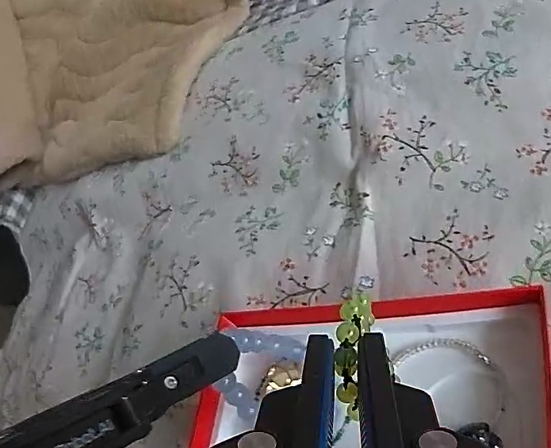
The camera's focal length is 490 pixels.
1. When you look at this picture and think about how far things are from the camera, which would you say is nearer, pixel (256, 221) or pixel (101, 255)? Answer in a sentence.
Pretty sure it's pixel (256, 221).
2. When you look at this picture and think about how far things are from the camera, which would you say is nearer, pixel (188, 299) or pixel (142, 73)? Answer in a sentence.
Pretty sure it's pixel (188, 299).
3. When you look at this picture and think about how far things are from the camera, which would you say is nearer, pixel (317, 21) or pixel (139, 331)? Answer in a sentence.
Pretty sure it's pixel (139, 331).
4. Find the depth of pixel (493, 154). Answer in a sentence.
The depth is 0.309 meters.
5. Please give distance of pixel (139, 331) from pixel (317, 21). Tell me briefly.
Somewhere around 0.333 meters.
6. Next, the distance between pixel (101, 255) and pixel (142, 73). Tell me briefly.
Approximately 0.231 meters.
